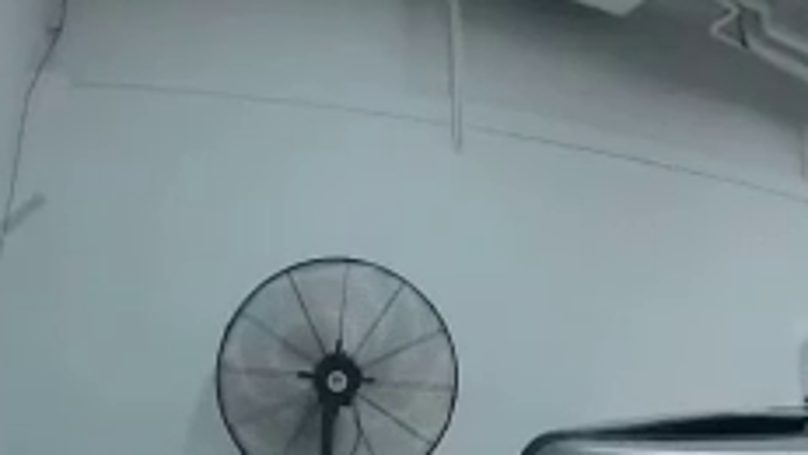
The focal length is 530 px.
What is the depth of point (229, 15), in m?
2.01
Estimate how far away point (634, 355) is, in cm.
216.0
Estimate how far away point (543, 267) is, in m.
2.13
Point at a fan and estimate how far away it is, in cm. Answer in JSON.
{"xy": [334, 365], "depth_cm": 164.0}
